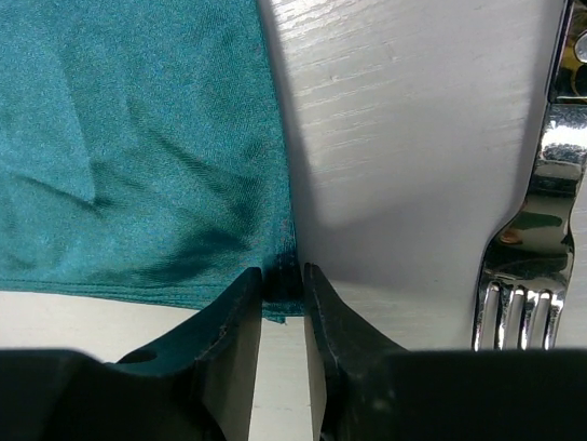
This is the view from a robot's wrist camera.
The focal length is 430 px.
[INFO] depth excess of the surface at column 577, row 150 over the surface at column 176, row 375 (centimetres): 3.8
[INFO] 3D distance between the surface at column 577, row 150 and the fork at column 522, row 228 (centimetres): 2.5
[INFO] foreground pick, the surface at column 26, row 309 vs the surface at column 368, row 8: surface at column 368, row 8
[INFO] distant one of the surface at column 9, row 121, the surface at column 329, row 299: surface at column 9, row 121
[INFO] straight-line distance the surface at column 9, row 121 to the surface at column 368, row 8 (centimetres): 14.5
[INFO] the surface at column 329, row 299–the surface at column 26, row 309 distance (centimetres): 19.7
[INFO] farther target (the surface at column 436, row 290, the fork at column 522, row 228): surface at column 436, row 290
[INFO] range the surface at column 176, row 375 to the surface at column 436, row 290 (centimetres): 10.0
